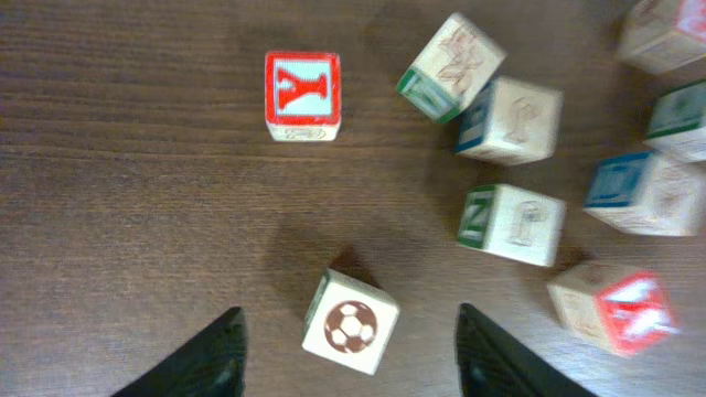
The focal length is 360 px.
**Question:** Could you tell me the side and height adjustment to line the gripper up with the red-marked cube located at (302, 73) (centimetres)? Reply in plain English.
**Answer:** Adjust 2.0 cm left and 5.4 cm up.

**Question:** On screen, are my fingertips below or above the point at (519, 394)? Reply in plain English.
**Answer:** The fingertips appear above the point at (519, 394) in the image.

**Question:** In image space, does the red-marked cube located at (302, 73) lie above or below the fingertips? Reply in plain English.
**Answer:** In the picture, the red-marked cube located at (302, 73) is above the fingertips.

